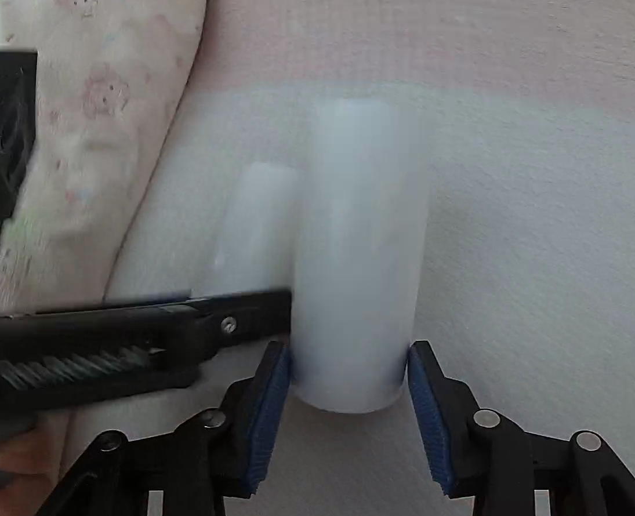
I'm checking: pixel (124,205) further than 9 cm from the camera?
Yes
Identify whichever of pixel (130,246) and pixel (536,43) lies farther from the camera. Reply in plain English.
Pixel (130,246) is more distant.
distance pixel (536,43) and pixel (130,246)
Round it. Reply in plain English.
Around 29 cm.
Check which of pixel (63,258) and pixel (392,66) is farther from the camera. Reply in plain English.
Pixel (392,66) is further.
